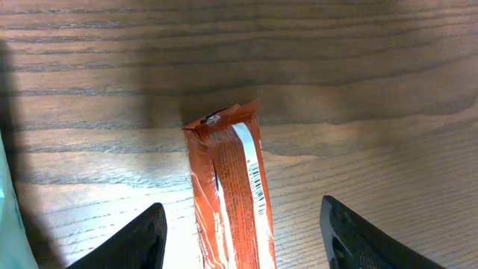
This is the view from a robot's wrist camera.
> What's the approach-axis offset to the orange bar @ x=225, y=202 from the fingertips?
about 2.5 cm
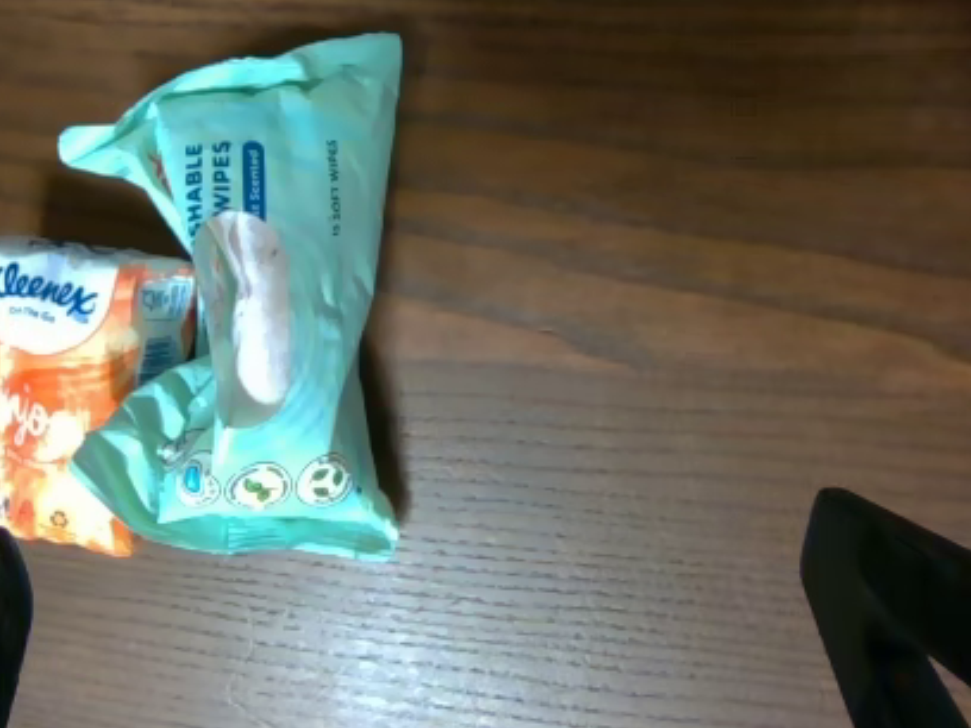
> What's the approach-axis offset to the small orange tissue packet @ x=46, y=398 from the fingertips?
about 8.2 cm
